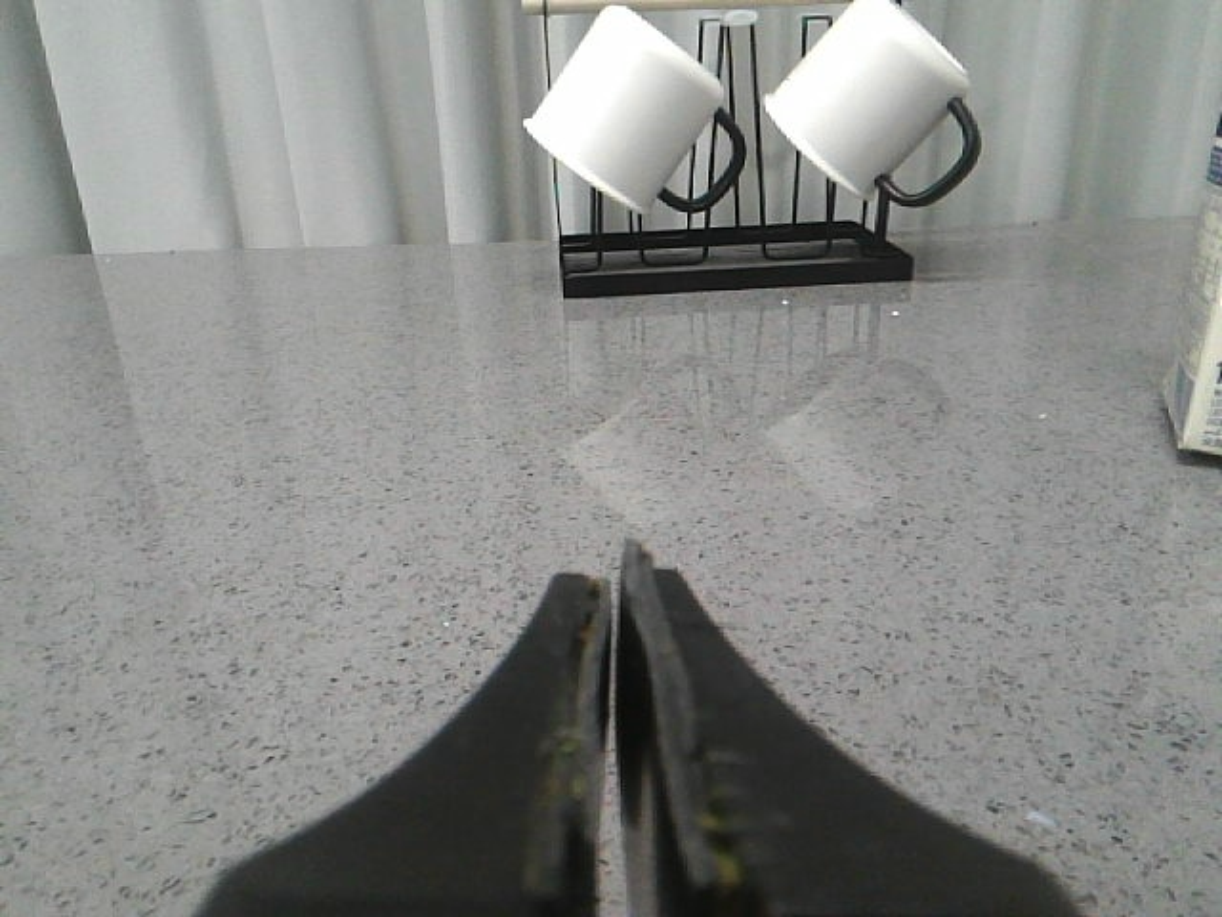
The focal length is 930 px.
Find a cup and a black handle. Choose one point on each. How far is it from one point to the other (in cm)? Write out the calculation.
Cup: pixel (631, 104), depth ≈ 52.0 cm
Black handle: pixel (944, 186), depth ≈ 54.9 cm
Gap in the image plane ≈ 18.7 cm
Depth gap = 54.9 - 52.0 = 2.9 cm
Straight-line distance = √(gap in the image plane² + depth gap²) = √(18.7² + 2.9²) = 18.9 cm
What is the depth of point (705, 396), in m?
0.43
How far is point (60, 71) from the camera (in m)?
0.71
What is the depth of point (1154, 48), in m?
0.73
